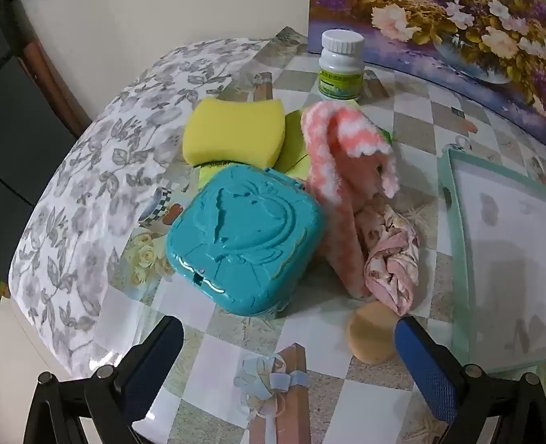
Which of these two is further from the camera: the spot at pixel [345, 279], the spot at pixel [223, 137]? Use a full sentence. Looking at the spot at pixel [345, 279] and the spot at pixel [223, 137], the one further back is the spot at pixel [223, 137].
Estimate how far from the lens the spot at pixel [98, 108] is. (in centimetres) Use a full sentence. Relative to the camera, the spot at pixel [98, 108] sits at a depth of 91.0 cm.
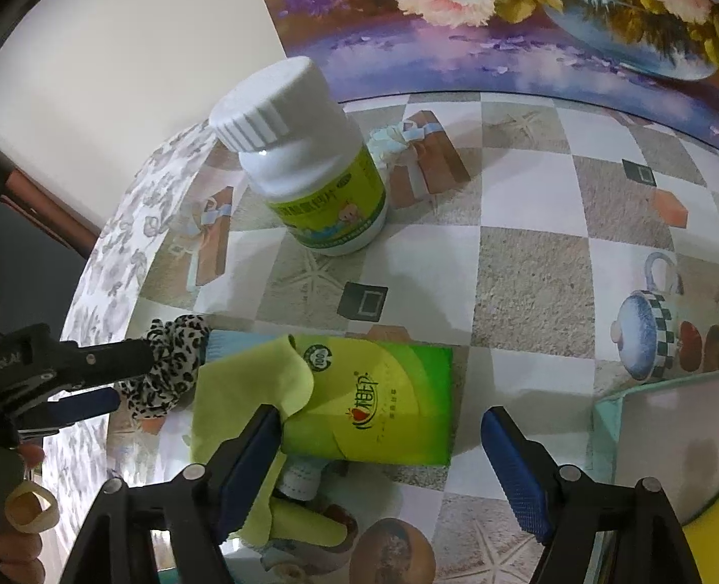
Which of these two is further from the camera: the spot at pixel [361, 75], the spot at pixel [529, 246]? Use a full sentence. Looking at the spot at pixel [361, 75] and the spot at pixel [529, 246], the one further back is the spot at pixel [361, 75].
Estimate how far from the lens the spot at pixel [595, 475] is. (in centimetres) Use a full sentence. Relative to the camera, the spot at pixel [595, 475] sits at a depth of 8.9 cm.
